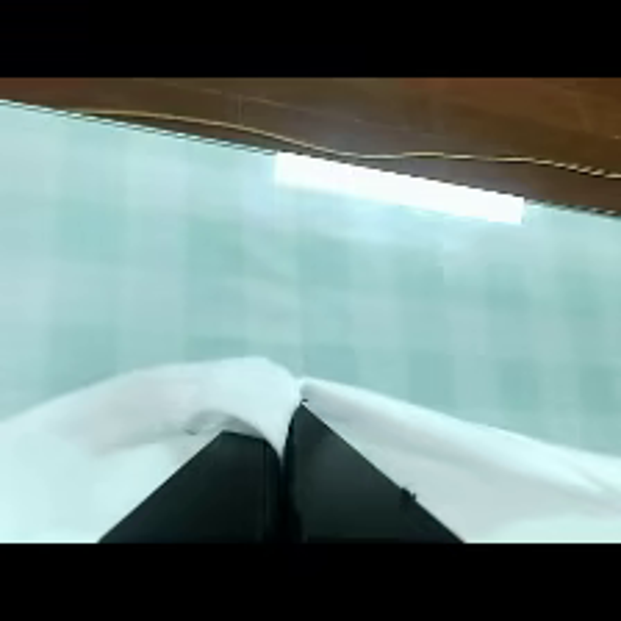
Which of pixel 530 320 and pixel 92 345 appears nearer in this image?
pixel 92 345

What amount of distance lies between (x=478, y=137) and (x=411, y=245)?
121mm

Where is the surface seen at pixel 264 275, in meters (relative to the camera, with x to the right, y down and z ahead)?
(-0.016, -0.029, 0.422)

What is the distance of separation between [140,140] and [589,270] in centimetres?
35.8

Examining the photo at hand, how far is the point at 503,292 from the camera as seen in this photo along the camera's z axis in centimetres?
49.0

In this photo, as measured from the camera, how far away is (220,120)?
0.442m

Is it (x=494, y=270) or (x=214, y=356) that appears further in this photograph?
(x=494, y=270)

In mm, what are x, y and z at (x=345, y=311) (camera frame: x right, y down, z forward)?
(36, -6, 436)

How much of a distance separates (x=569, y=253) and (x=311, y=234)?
0.222m

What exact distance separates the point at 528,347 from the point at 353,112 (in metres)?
0.215

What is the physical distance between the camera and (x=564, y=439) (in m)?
0.478

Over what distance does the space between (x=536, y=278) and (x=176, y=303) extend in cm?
27.9

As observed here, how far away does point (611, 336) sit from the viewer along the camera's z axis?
0.527 meters

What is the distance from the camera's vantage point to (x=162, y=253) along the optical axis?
399 mm

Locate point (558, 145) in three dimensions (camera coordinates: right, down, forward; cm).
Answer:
(22.8, -14.9, 56.3)

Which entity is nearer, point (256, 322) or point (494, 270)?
point (256, 322)

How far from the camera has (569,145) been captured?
0.568 meters

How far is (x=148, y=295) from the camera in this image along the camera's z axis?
0.388m

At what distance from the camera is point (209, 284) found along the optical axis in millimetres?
405

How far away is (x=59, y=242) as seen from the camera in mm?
377

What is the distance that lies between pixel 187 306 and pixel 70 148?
0.117 m
